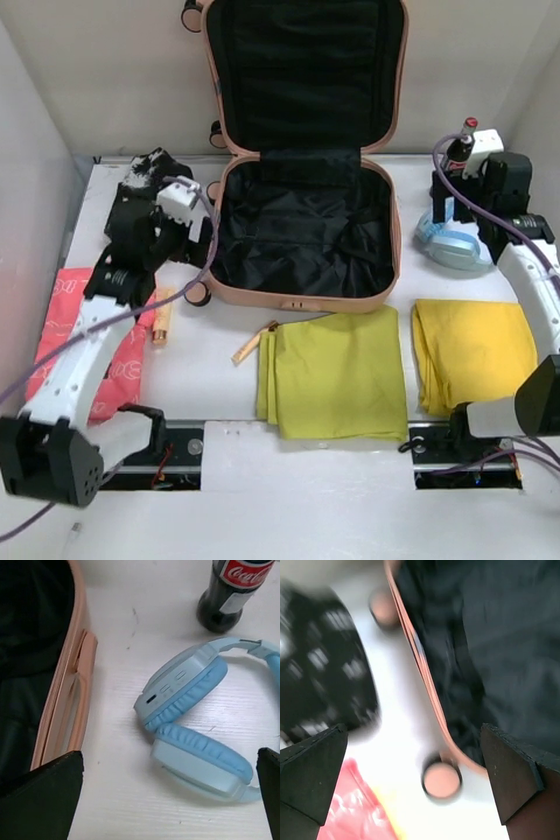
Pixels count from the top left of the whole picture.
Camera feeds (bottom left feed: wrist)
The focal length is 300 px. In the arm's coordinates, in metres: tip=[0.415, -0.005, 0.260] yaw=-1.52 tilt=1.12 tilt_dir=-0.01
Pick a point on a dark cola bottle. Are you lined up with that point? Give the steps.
Dark cola bottle: at (240, 574)
Where the gripper would land if it went straight down: (151, 777)
Offset right in the picture: about 0.078 m
Offset up in the picture: about 0.187 m
Picture right, in the arm's axes = (cos(yaw), sin(yaw)) = (cos(-1.52), sin(-1.52)) = (0.051, -0.999)
Picture up, in the arm's axes = (-sin(yaw), cos(yaw)) = (0.999, 0.051)
Move = offset right * picture right + offset up * picture up = 0.078 * (0.051, -0.999) + 0.187 * (0.999, 0.051) = (0.191, -0.068) m
Target = tip + move = (0.415, -0.005) + (0.191, -0.068) = (0.606, -0.073) m
Length of the move = sqrt(0.191^2 + (-0.068)^2) = 0.203 m
Lined up (within 0.02 m)? 0.203 >= 0.02, so no
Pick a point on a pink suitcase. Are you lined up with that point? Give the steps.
Pink suitcase: at (61, 700)
Where the gripper would land if it went straight down: (151, 777)
Offset right in the picture: about -0.084 m
Offset up in the picture: about 0.061 m
Picture right, in the arm's axes = (cos(yaw), sin(yaw)) = (cos(-1.52), sin(-1.52)) = (0.051, -0.999)
Picture up, in the arm's axes = (-sin(yaw), cos(yaw)) = (0.999, 0.051)
Move = offset right * picture right + offset up * picture up = -0.084 * (0.051, -0.999) + 0.061 * (0.999, 0.051) = (0.057, 0.087) m
Target = tip + move = (0.415, -0.005) + (0.057, 0.087) = (0.472, 0.082) m
Length of the move = sqrt(0.057^2 + 0.087^2) = 0.104 m
Lined up (within 0.02 m)? 0.104 >= 0.02, so no
